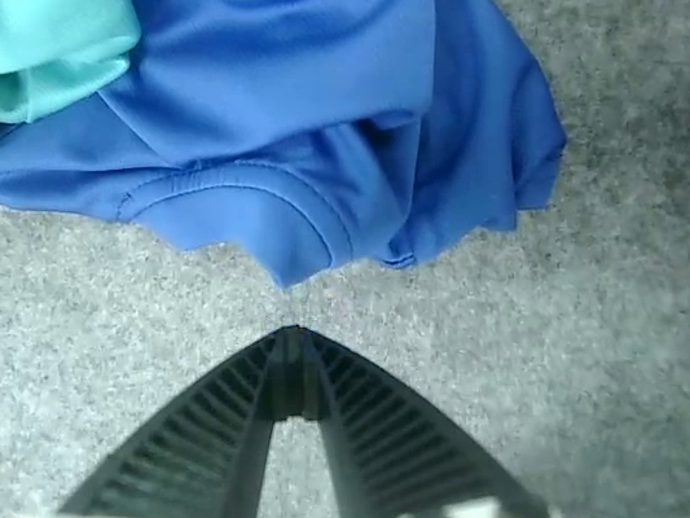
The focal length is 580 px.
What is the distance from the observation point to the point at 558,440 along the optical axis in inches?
8.29

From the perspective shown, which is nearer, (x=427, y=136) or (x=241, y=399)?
(x=241, y=399)

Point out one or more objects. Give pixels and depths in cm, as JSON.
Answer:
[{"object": "blue shirt", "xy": [312, 100], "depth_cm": 15.6}]

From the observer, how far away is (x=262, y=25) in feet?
0.558

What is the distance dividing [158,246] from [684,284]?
0.182m

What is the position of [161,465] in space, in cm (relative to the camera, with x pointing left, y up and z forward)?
(2.8, -3.2, 9.1)

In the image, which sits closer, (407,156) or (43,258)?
(407,156)

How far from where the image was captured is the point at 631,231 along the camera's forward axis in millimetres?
196

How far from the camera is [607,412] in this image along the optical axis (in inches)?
8.17

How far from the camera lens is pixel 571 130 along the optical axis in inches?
7.54

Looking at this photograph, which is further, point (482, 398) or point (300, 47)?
point (482, 398)

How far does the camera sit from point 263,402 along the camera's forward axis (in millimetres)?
111

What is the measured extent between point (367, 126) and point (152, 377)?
12.9 centimetres

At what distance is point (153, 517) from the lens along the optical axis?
0.262 ft

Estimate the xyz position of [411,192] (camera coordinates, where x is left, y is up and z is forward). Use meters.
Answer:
(-0.020, 0.020, 0.173)

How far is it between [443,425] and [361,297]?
11.1 centimetres

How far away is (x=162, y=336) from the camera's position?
0.715 ft

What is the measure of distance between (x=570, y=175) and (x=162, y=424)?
15.2 centimetres
